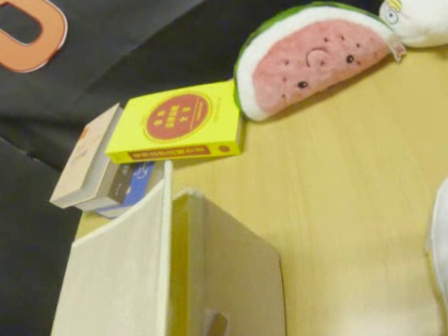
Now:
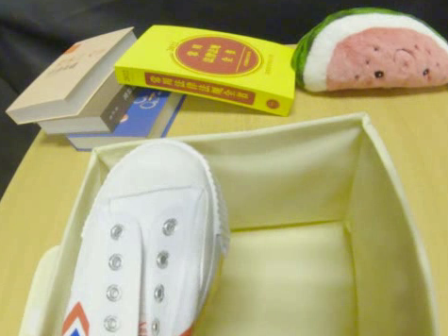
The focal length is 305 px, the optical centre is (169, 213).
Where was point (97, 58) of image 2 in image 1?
[97, 144]
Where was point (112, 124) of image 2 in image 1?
[119, 198]
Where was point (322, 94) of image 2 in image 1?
[268, 120]
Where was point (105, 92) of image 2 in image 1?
[108, 174]
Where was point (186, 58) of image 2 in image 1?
[153, 129]
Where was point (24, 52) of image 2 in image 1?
[56, 138]
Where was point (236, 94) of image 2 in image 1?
[195, 150]
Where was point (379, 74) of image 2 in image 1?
[302, 84]
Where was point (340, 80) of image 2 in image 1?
[270, 106]
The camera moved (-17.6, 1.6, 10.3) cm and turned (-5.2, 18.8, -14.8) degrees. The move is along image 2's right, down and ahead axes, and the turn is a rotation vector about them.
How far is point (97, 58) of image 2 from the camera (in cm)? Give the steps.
In image 1: (97, 144)
Lens distortion: too large to triangulate
Estimated depth ≈ 43.1 cm
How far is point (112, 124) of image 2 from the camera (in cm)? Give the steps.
In image 1: (119, 198)
Lens distortion: too large to triangulate
Estimated depth ≈ 43.6 cm
